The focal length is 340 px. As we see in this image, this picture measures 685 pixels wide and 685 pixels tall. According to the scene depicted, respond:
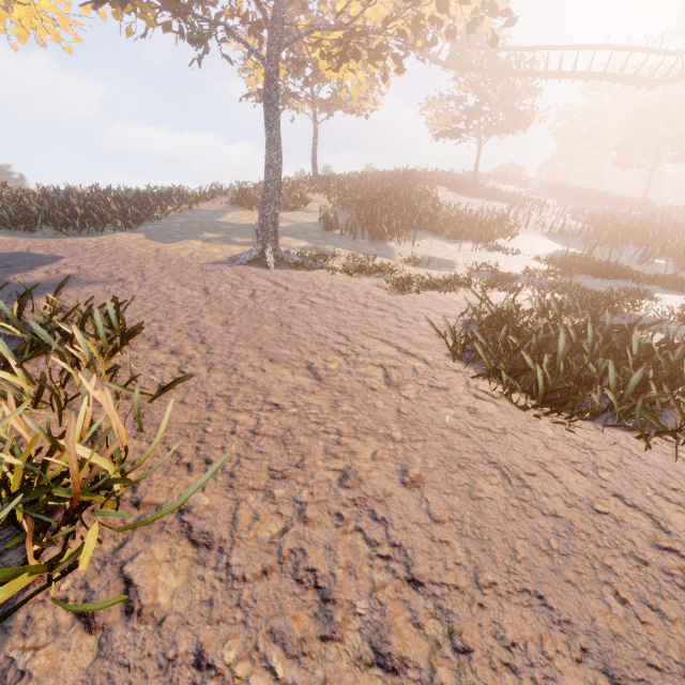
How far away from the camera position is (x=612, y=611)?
2.79m

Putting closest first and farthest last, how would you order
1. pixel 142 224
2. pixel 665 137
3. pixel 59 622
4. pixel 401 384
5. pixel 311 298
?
pixel 59 622, pixel 401 384, pixel 311 298, pixel 142 224, pixel 665 137

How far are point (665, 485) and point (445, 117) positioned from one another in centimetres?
3170

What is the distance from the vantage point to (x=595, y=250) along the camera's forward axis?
1844 centimetres

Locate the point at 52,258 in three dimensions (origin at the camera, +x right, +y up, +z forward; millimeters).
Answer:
(-8902, 2583, 10531)

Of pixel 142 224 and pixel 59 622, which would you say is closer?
pixel 59 622

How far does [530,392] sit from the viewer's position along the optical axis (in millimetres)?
5445

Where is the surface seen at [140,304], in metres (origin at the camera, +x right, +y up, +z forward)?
(-4.59, 0.86, 7.79)

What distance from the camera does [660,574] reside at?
3086 mm

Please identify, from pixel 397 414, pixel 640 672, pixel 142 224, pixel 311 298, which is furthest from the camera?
pixel 142 224

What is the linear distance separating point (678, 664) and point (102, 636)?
161 inches

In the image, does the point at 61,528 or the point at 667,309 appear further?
the point at 667,309

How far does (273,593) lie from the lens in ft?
8.48

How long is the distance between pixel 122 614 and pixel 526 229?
25.1 metres

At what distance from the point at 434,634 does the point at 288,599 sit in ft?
3.61

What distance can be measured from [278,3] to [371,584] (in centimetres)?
1544

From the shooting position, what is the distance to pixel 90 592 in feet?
7.97

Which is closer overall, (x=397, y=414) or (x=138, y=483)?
(x=138, y=483)

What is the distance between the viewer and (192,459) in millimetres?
3604

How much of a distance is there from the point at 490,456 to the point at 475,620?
1852 millimetres

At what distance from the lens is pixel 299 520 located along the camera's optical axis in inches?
122

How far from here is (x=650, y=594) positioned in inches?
115

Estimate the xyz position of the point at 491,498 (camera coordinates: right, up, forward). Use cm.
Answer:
(156, -163, 359)
